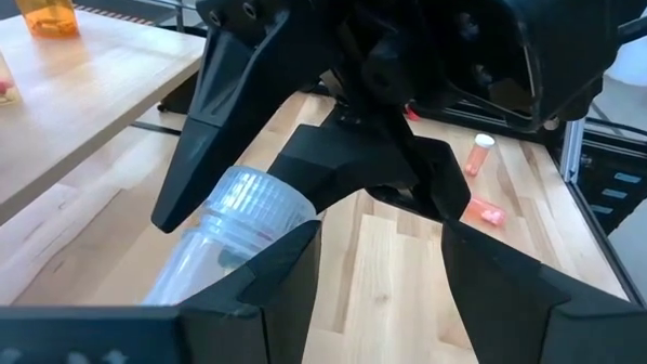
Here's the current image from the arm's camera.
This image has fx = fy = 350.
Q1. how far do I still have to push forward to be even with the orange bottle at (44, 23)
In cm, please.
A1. approx. 25.4cm

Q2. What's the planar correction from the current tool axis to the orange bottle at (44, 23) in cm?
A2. left by 29.5cm, up by 7.5cm

